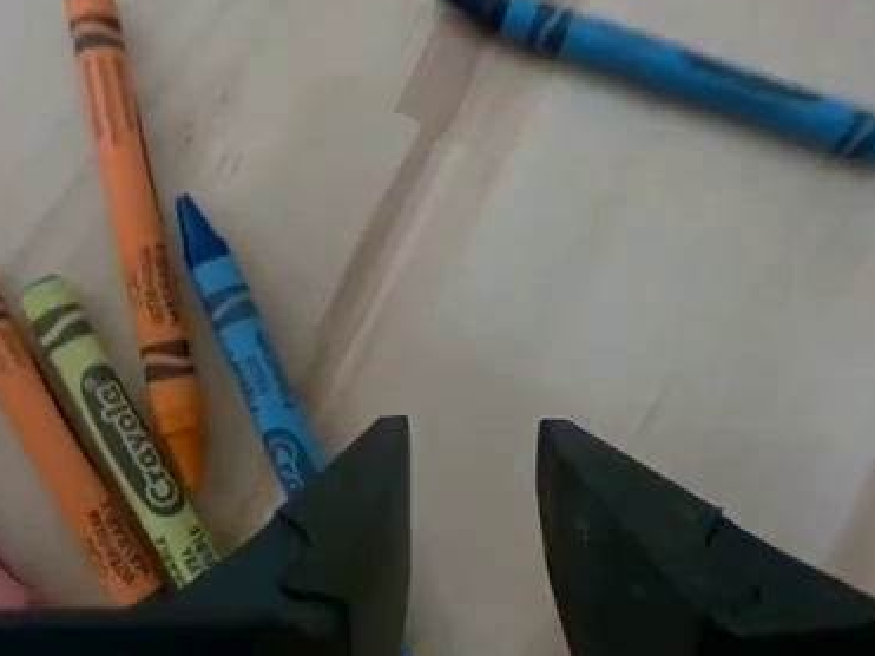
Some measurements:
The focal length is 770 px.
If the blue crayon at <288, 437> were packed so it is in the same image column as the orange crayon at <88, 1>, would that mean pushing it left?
yes
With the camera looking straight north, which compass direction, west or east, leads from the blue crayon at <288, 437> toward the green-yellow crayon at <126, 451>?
west
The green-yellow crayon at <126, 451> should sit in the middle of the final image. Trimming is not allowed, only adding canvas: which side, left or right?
left
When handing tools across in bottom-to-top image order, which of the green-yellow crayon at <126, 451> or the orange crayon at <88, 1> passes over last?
the orange crayon
